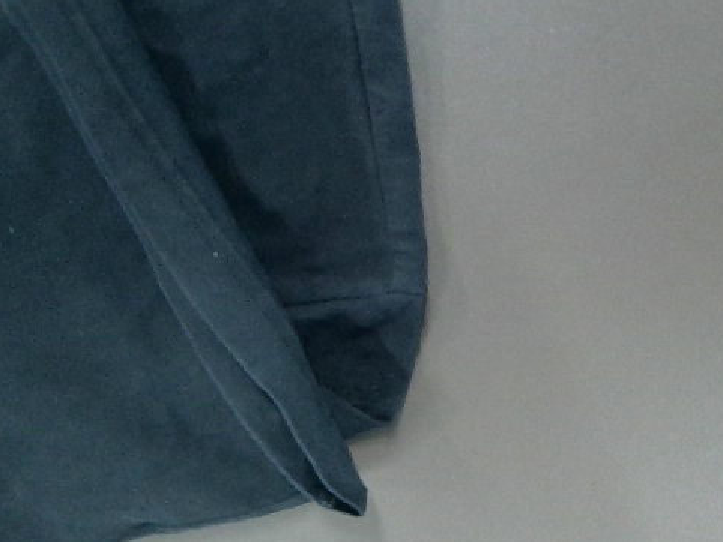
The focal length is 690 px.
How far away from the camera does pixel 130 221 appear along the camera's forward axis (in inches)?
10.02

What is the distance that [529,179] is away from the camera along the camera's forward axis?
22.9cm

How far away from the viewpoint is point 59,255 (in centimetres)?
26.1

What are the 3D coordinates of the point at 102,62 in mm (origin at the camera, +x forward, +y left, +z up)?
(249, 91, 74)

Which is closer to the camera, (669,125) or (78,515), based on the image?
(669,125)

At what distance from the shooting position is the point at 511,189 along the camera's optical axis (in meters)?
0.231

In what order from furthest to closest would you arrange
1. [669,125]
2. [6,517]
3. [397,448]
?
[6,517], [397,448], [669,125]

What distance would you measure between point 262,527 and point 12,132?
172 mm

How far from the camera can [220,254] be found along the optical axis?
0.239m

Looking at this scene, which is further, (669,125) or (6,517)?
(6,517)

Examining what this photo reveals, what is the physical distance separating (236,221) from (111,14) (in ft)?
0.279

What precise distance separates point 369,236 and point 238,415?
0.247 ft

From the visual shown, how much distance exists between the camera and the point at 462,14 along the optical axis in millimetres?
229

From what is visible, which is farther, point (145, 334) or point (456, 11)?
point (145, 334)

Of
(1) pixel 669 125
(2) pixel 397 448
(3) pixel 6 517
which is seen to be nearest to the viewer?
(1) pixel 669 125

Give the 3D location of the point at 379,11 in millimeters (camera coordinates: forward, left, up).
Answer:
(228, -6, 85)

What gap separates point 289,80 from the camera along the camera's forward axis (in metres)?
0.240

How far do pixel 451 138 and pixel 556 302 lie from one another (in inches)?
2.57

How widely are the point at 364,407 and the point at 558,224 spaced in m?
0.092

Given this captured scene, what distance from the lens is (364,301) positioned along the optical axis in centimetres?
24.0

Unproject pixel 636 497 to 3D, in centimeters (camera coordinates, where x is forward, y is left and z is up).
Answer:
(22.9, -9.2, -7.6)

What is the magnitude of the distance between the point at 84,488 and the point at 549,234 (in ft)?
0.631

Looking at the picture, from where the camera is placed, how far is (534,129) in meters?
0.228
